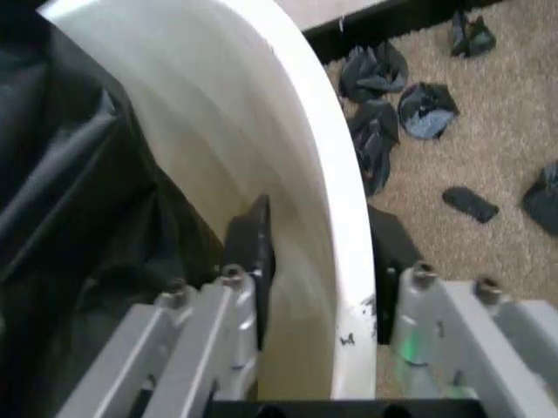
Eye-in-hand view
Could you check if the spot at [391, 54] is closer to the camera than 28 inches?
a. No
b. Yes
b.
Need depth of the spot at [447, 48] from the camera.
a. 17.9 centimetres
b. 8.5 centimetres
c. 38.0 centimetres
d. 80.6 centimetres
c.
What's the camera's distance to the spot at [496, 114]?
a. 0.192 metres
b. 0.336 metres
b.
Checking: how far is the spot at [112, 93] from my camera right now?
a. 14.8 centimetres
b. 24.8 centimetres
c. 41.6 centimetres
a.
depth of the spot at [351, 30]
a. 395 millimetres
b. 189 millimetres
a.
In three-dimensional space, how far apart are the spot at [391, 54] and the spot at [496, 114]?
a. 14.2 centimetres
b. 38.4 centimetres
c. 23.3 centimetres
a.
